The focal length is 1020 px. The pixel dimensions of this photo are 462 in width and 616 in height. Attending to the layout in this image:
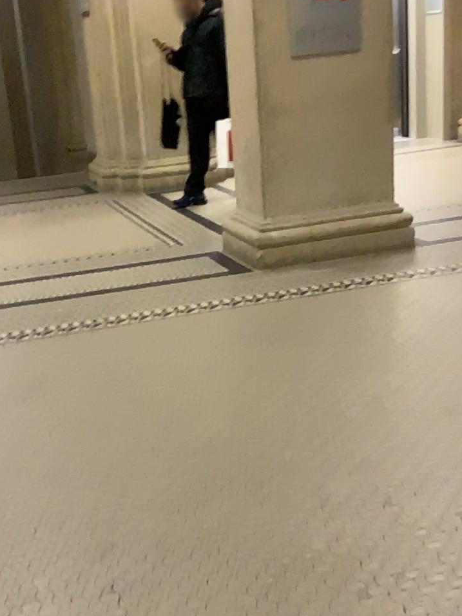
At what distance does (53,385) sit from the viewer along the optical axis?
4.24 m

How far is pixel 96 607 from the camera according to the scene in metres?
2.54

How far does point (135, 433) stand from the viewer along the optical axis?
367 centimetres

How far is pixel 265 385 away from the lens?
4063 millimetres

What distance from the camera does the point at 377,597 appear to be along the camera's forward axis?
2.51m

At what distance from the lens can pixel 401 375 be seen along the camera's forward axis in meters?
4.04

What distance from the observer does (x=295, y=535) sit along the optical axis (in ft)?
9.38

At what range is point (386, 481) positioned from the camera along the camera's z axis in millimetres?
3150
